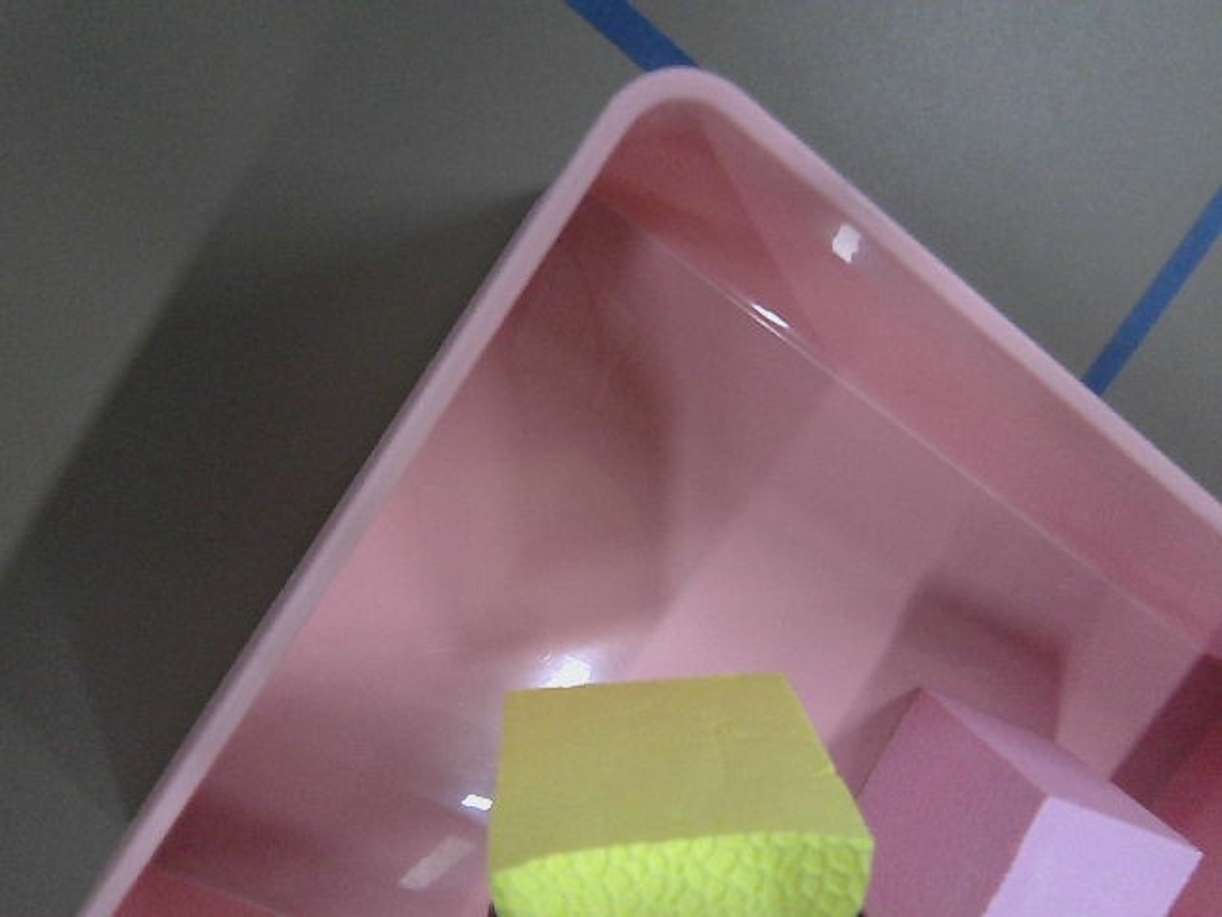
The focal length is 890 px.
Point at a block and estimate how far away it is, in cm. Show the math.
Pixel: (680, 797)
Edges: (497, 795), (850, 795)
Size in the image = 850 - 497 = 353 px
True size ≈ 5.4 cm
Distance = focal length * true size / size in the image = 890 * 5.4 / 353 = 13.6 cm
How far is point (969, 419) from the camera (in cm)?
21.2
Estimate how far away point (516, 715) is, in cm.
16.6
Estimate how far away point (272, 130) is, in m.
0.210
